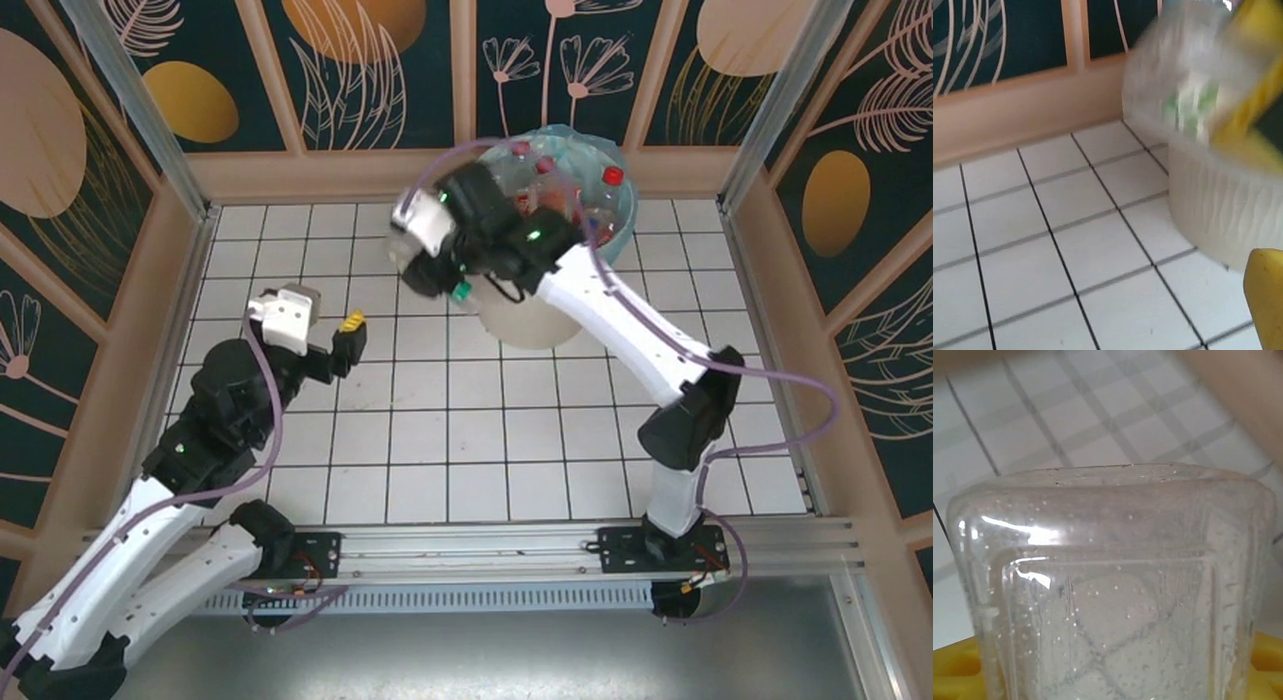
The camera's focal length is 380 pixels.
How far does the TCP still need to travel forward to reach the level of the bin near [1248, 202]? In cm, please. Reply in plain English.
Something like 24.8 cm.
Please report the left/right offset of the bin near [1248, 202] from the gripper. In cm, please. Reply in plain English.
17.8 cm right, more or less.
